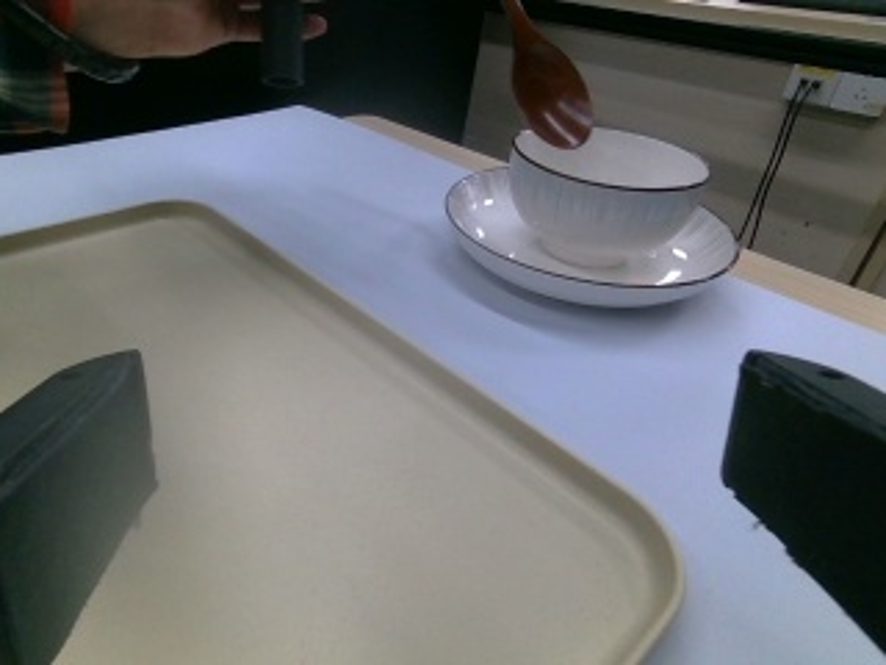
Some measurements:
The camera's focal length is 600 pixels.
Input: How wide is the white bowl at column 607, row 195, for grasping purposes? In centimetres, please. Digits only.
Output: 9.9
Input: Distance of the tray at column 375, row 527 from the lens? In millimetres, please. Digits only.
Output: 213
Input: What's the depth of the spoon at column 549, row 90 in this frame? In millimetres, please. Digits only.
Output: 335
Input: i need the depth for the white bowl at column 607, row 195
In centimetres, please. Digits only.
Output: 31.4
